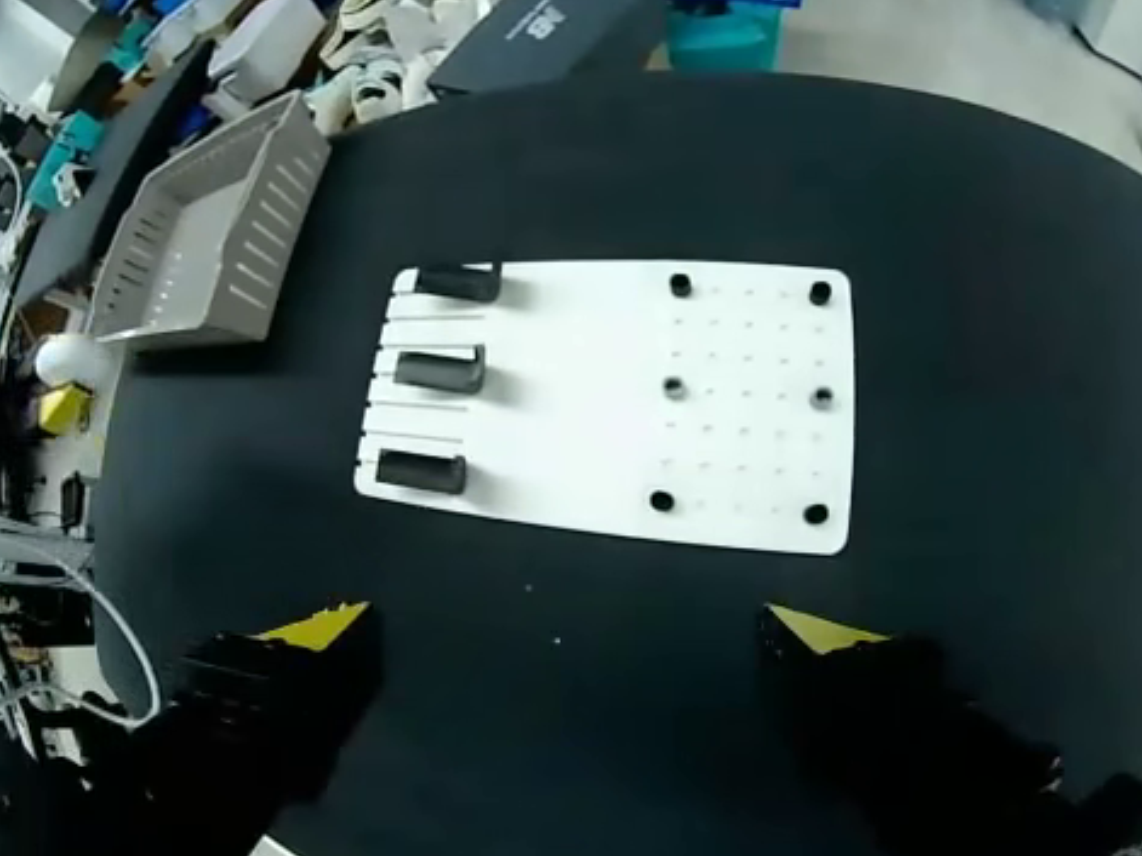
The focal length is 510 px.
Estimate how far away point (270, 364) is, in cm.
37.9
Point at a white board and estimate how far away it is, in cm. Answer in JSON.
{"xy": [755, 425], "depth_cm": 25.6}
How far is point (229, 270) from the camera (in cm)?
33.0
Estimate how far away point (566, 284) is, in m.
0.303
